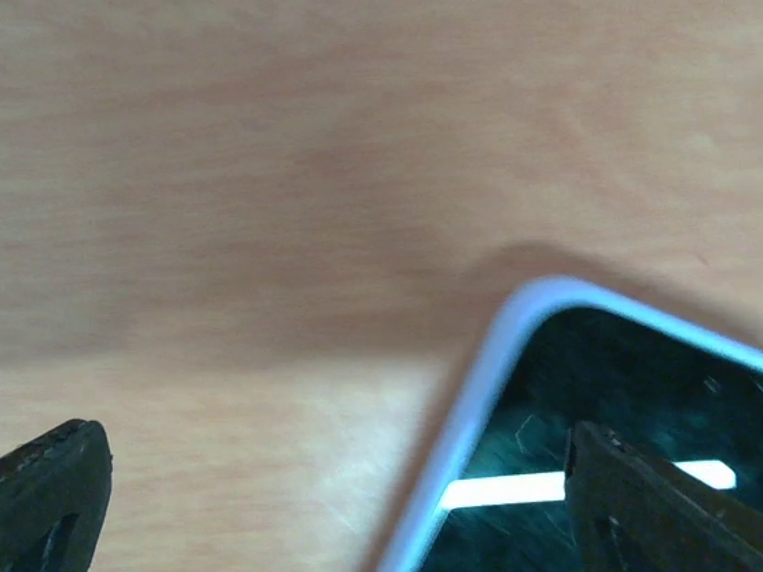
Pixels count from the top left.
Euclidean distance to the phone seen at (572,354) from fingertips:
5.6 cm
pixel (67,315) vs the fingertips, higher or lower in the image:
higher
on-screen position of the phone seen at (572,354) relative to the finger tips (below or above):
above
